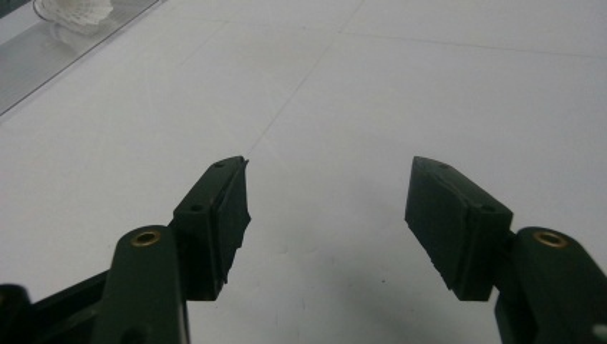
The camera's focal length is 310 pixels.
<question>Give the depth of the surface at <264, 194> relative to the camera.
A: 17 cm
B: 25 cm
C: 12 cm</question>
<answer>A</answer>
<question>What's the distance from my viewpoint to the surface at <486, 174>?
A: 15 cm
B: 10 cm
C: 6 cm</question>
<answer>A</answer>
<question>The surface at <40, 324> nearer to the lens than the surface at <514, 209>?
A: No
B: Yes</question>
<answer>B</answer>
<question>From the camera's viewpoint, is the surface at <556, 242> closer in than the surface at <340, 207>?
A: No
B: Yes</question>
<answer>B</answer>
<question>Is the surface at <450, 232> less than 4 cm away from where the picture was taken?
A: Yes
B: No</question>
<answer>B</answer>
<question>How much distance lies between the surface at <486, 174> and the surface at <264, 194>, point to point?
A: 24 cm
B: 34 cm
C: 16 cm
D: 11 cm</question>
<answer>D</answer>
